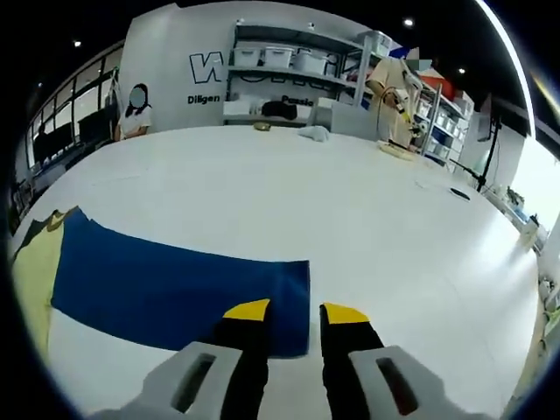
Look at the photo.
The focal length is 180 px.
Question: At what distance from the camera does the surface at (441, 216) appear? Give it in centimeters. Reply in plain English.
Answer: The surface at (441, 216) is at a depth of 32.2 cm.

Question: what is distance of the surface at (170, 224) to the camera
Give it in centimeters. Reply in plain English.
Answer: Looking through the camera, the surface at (170, 224) is about 20.2 cm away.

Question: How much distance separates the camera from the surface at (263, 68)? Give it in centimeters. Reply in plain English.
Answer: Measured from the camera, the surface at (263, 68) is 136.0 cm away.

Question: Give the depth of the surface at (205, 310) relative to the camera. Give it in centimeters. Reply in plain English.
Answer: The scene depth at the surface at (205, 310) is 12.4 cm.

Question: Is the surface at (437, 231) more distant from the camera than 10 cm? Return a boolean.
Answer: True

